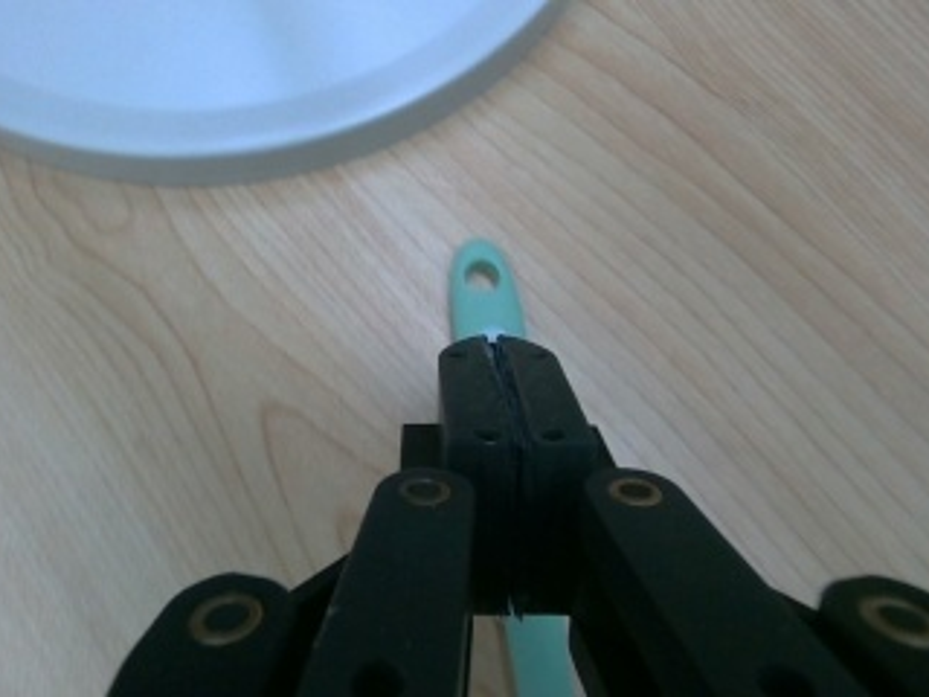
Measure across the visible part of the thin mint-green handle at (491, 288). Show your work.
Real span ≈ 1.4 cm
Opposite edges: (451, 288), (515, 288)
Span in the image = 515 - 451 = 64 px
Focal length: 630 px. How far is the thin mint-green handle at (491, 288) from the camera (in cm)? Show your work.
Depth = focal length · real span / span in the image = 630 · 1.4 / 64 = 13.8 cm
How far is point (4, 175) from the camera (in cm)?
14.4
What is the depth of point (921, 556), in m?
0.132
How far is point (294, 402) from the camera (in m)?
0.135
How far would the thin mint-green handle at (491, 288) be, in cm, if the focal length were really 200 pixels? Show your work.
Depth = focal length · real span / span in the image = 200 · 1.4 / 64 = 4.4 cm
